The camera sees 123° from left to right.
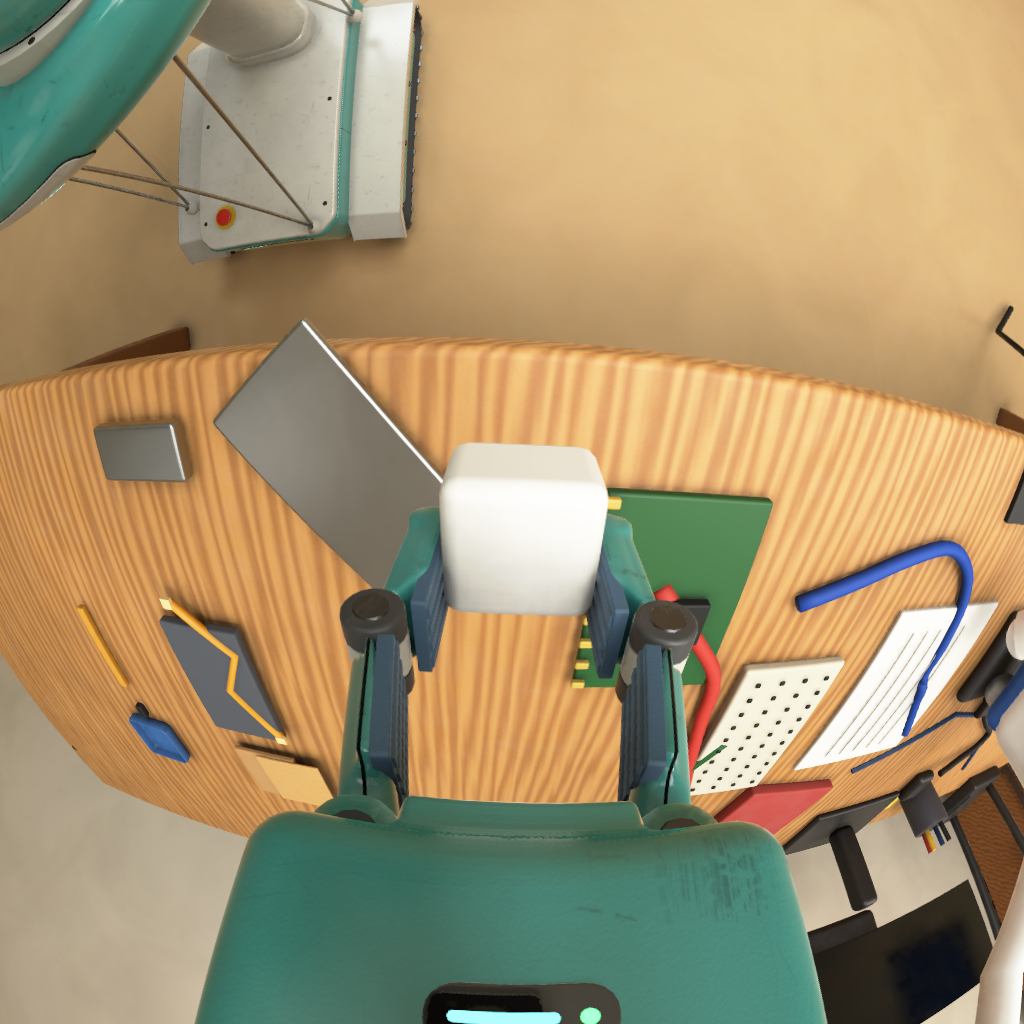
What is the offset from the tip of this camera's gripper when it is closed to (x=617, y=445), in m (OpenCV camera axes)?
(0.067, -0.061, 0.172)

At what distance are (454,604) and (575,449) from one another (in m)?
0.052

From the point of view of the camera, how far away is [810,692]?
0.424 meters

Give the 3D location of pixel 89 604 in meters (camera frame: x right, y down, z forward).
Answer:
(-0.504, 0.110, 0.405)

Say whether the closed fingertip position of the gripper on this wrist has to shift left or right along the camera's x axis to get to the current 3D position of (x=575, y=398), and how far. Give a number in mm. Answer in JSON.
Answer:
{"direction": "right", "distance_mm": 38}

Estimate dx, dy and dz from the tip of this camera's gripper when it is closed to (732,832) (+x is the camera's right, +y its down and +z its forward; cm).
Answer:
(2.6, 2.3, -8.9)

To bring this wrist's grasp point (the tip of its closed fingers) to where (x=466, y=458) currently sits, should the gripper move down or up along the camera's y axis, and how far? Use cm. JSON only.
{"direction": "up", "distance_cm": 3.0}

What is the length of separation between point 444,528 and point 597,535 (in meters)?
0.036

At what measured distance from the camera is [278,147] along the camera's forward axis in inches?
23.56

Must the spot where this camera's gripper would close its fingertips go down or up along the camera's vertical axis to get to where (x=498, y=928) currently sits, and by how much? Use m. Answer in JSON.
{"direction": "down", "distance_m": 0.026}

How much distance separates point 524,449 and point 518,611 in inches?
1.67

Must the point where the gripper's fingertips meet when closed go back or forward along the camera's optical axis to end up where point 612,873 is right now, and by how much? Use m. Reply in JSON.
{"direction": "back", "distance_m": 0.093}

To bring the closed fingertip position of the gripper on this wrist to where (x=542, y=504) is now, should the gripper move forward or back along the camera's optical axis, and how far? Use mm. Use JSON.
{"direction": "back", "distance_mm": 28}

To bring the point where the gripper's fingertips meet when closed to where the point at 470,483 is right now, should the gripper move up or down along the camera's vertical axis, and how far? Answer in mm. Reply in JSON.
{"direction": "up", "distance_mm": 23}

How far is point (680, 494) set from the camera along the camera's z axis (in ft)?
1.039

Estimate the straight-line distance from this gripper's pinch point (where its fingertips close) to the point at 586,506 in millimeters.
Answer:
37

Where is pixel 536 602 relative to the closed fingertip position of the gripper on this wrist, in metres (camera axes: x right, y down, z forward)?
(0.004, 0.006, -0.014)

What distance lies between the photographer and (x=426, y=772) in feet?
1.690

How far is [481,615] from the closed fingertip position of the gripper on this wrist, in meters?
0.257

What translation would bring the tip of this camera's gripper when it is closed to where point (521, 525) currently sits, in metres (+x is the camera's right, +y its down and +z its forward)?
(0.000, -0.014, -0.026)
